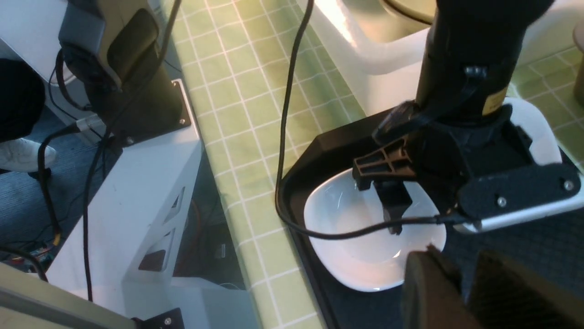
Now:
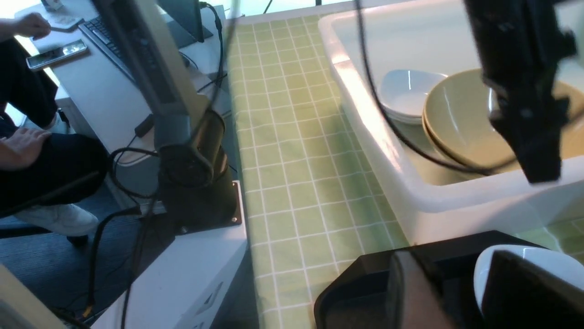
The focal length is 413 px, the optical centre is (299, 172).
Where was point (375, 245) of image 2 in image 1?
[332, 122]
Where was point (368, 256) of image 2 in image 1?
[325, 134]
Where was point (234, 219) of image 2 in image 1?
[182, 121]
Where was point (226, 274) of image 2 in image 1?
[186, 178]
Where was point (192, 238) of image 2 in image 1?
[141, 147]
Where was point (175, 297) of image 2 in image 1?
[137, 209]
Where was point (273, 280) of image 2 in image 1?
[233, 175]
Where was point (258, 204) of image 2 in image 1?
[205, 101]
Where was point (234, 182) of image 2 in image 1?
[175, 81]
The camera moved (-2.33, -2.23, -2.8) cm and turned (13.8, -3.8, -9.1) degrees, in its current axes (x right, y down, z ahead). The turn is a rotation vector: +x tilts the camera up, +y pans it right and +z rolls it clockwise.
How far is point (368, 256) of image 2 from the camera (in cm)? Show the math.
In image 1: (325, 134)
Lens distortion: small
With the camera's turn undone = (325, 134) rotated by (-13.8, 3.8, 9.1) degrees = (351, 241)
Parallax in x = 351 − 368 = -17 px
Pixels from centre = 351 − 299 = 52 px
Depth = (focal length × move right − pixels from centre × move ahead) ÷ parallax = (413 × (-2.33) − 52 × (-2.8)) ÷ (-17) = (-962.29 − (-145.6)) ÷ (-17) = -816.69 ÷ (-17) = 48.0 cm
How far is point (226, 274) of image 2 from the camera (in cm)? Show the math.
In image 1: (186, 178)
Lens distortion: small
With the camera's turn undone = (186, 178) rotated by (-13.8, 3.8, 9.1) degrees = (205, 262)
Parallax in x = 205 − 226 = -21 px
Pixels from centre = 205 − 299 = -94 px
Depth = (focal length × move right − pixels from centre × move ahead) ÷ parallax = (413 × (-2.33) − (-94) × (-2.8)) ÷ (-21) = (-962.29 − 263.2) ÷ (-21) = -1225.49 ÷ (-21) = 58.4 cm
